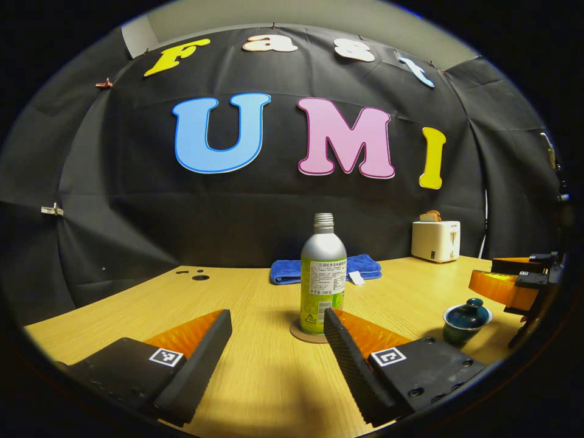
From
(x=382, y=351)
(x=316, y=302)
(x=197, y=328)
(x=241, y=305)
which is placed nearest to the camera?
(x=382, y=351)

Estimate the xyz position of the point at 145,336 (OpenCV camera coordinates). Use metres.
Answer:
(-0.214, 0.201, 0.175)

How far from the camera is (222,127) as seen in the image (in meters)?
0.523

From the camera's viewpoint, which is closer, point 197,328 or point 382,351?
point 382,351

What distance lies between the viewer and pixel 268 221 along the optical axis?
0.587 metres

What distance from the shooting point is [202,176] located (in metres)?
0.540

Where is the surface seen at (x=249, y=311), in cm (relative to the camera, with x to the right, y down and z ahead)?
(-7.6, 19.3, 31.3)

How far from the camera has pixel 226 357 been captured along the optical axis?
0.573 feet

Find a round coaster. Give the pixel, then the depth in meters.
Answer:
(299, 333), 0.239 meters

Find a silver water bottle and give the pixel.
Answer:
[323,274]

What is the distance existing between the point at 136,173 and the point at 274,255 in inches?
22.89

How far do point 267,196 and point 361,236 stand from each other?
35.4 centimetres

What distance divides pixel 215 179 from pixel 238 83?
1.345ft

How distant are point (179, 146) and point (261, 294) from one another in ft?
1.815

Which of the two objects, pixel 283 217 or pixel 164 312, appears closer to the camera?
pixel 164 312

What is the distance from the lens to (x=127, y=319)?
0.202 meters

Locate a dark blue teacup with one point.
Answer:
(465, 322)

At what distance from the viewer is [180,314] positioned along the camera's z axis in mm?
270

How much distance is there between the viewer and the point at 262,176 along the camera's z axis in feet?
1.852

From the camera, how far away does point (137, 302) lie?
0.276 m
